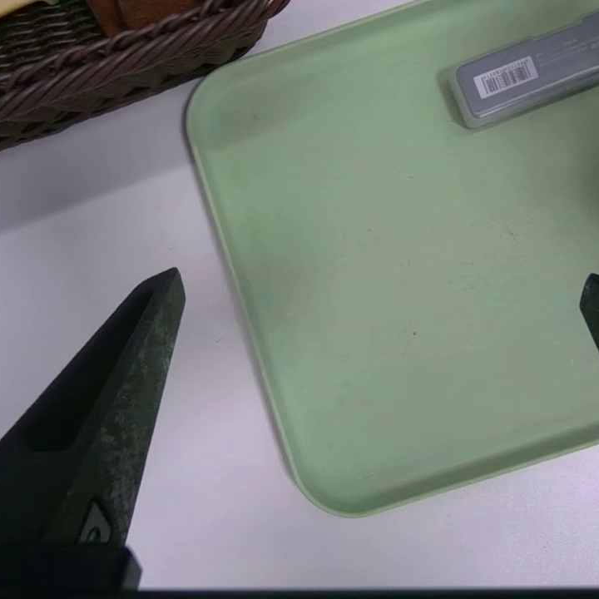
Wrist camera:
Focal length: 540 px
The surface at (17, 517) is 25 centimeters above the table.
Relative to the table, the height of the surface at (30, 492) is 25 centimeters.
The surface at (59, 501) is 25 centimeters above the table.
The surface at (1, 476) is 24 centimeters above the table.
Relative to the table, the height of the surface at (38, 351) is 0 centimeters.
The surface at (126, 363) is 22 centimeters above the table.
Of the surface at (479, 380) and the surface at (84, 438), the surface at (479, 380) is lower.
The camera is 31 centimeters above the table.
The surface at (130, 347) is 22 centimeters above the table.
